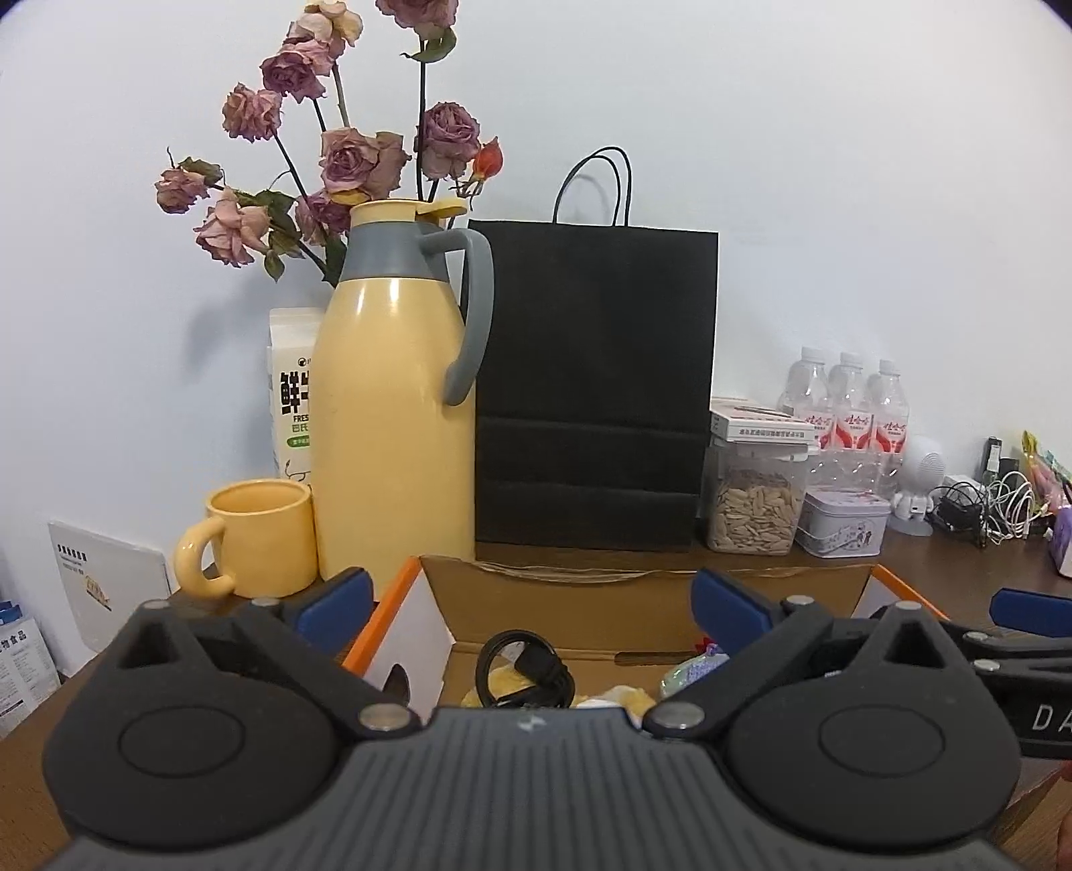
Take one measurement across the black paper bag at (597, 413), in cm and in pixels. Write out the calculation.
Physical size ≈ 32.2 cm
Endpoints: (593, 226), (600, 547)
Size in pixels = √((600 - 593)² + (547 - 226)²) = 321 px
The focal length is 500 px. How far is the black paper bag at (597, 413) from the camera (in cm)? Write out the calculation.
Distance = focal length × physical size / size in pixels = 500 × 32.2 / 321 = 50.2 cm
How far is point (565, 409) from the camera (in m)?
0.488
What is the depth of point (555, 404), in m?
0.488
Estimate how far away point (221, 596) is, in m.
0.332
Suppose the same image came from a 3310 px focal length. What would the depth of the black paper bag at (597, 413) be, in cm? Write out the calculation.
Distance = focal length × physical size / size in pixels = 3310 × 32.2 / 321 = 332.0 cm
